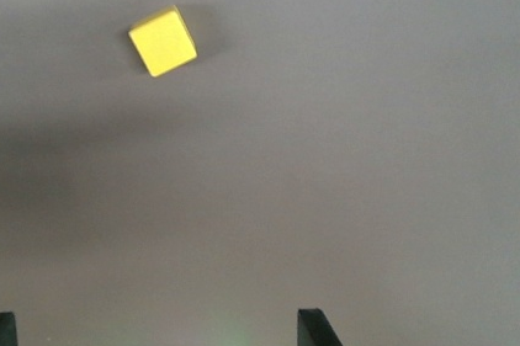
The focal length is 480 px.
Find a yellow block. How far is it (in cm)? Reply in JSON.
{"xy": [163, 41], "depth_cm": 46.9}
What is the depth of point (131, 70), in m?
0.52
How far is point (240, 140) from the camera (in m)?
0.56
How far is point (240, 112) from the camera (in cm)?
54.1
